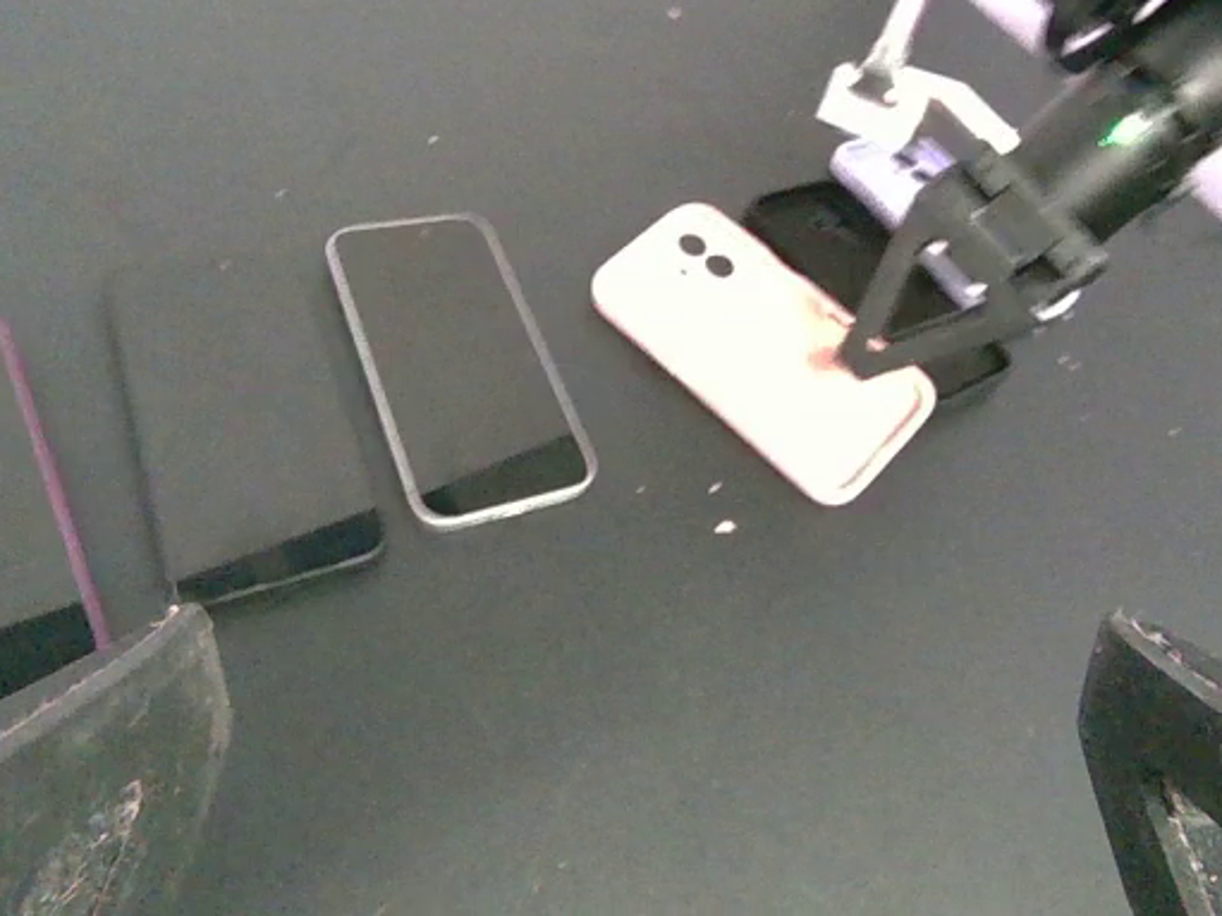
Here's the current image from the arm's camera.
Prompt: Compute the real length of the pale pink case at (749, 340). Use metres. A rough figure will do. Digits only.
Response: 0.16

Prompt: distance from camera to the black phone case at (259, 496), in metres? A rough figure will do. Digits only.
Response: 0.32

